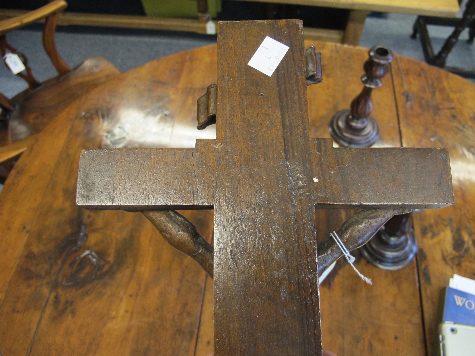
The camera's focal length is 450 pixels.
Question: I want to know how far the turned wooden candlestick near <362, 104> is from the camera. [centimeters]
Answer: 64.4 centimeters

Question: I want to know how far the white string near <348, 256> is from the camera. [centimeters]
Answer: 42.8 centimeters

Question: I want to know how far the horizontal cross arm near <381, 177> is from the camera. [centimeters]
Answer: 43.1 centimeters

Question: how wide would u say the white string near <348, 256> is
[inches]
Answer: 0.2 inches

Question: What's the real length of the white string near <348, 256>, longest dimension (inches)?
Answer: 2.5 inches

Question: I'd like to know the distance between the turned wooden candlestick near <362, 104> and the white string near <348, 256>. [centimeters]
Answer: 29.1 centimeters

